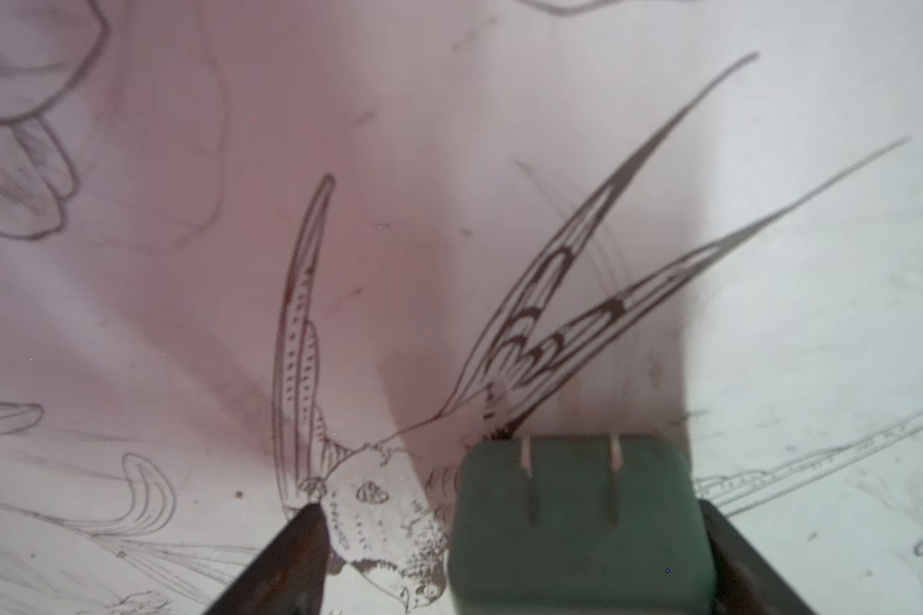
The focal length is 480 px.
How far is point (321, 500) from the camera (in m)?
0.111
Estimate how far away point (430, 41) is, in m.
0.058
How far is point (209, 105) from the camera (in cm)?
6.4
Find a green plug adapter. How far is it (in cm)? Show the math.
Position in the image: (581, 553)
Edges: (448, 565), (713, 565)
Size in pixels = 713 - 448 = 265 px
Real size ≈ 4.2 cm
Depth = focal length * real size / size in pixels = 480 * 4.2 / 265 = 7.6 cm
